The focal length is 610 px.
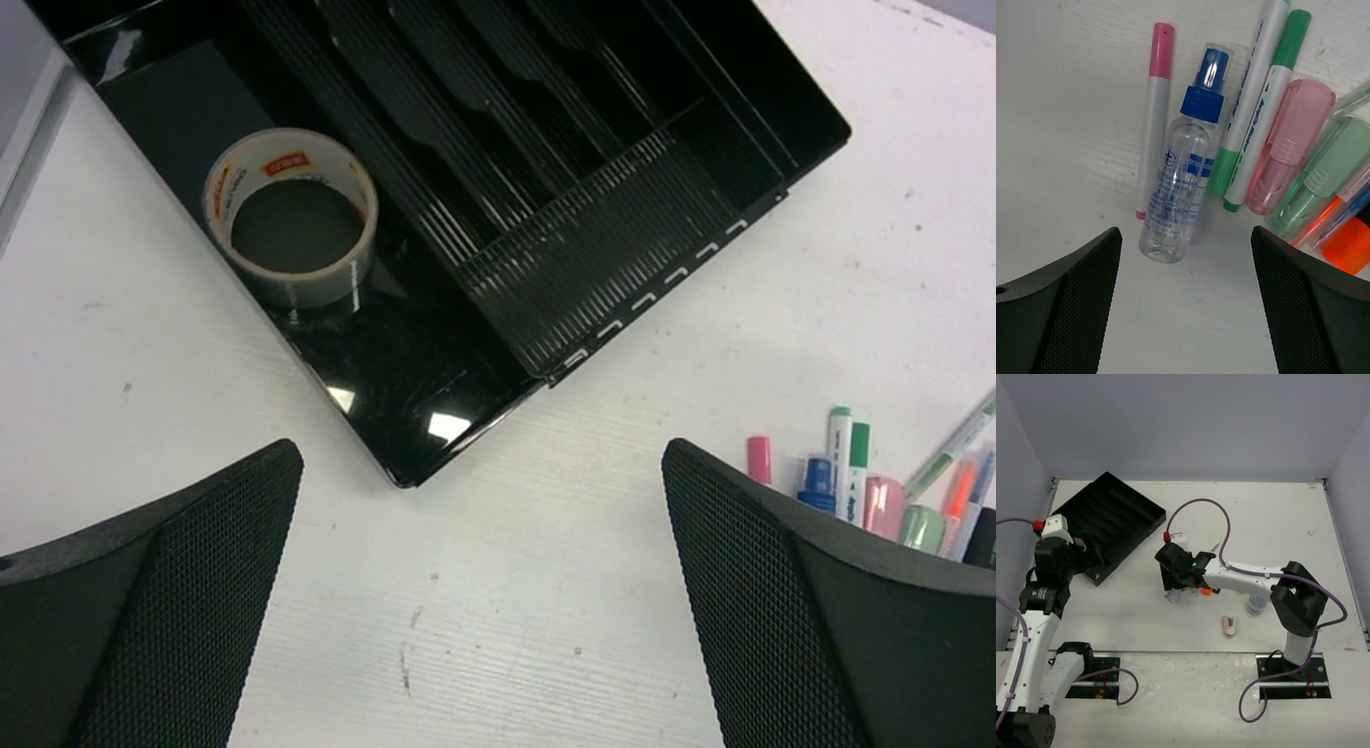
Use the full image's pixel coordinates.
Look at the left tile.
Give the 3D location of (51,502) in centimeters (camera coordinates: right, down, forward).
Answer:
(-22.8, 6.2, 30.0)

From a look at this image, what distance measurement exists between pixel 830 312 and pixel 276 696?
420 mm

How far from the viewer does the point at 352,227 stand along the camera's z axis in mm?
356

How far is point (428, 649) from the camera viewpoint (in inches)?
12.86

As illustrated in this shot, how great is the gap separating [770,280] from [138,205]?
1.303ft

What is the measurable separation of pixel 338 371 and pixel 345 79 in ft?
0.590

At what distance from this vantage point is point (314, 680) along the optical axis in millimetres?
312

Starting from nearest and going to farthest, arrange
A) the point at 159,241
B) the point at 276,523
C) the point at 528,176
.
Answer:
1. the point at 276,523
2. the point at 159,241
3. the point at 528,176

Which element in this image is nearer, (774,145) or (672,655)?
(672,655)

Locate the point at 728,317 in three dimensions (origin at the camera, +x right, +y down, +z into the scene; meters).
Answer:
(0.148, -0.041, 0.405)

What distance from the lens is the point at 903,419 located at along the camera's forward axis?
42.1 cm

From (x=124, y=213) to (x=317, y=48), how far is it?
149 mm

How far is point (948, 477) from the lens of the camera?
0.418m

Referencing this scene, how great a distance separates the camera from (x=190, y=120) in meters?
0.348

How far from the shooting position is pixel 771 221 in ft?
1.404

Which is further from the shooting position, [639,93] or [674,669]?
[639,93]

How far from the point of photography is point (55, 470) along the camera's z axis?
0.303 metres

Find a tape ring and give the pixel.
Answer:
(292, 219)
